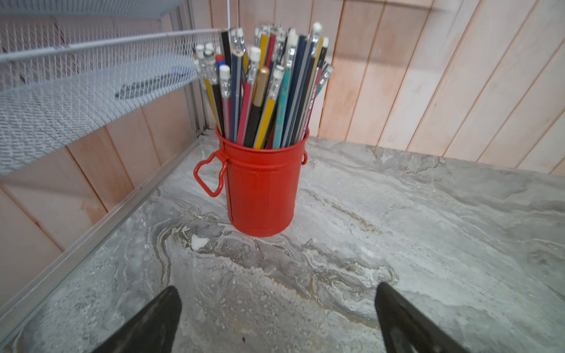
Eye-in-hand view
> Checking: how far is the red pencil cup at (259,189) from my camera right now in cm? Number only.
19.6
> As seen in the photo, which lies farther from the camera: the point at (68,215) or the point at (448,16)?
point at (448,16)
> From the camera, how far is the point at (437,59) in cm? Number only.
34.4
> Which one's further back, the point at (374,43) or the point at (267,46)?
point at (374,43)
> Which is more close to camera, the point at (315,121) or the point at (229,178)?
point at (229,178)
> how far apart the red pencil cup at (259,189) and the point at (437,59)
Answer in cm. Number only.
39.0
> How much is the distance from the point at (267,46) to the point at (229,178) in cm? Number only.
11.8
